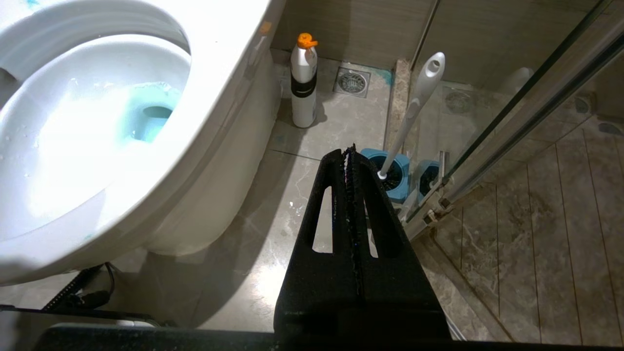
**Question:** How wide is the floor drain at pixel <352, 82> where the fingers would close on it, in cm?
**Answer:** Something like 9.7 centimeters.

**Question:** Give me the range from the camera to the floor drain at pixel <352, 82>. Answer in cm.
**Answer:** That's 92.7 centimeters.

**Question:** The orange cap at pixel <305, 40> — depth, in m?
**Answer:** Around 0.625 meters.

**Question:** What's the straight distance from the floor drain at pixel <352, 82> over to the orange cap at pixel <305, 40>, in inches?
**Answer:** It's about 13.0 inches.

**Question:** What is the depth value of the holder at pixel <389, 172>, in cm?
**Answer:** I'd say 60.6 centimeters.

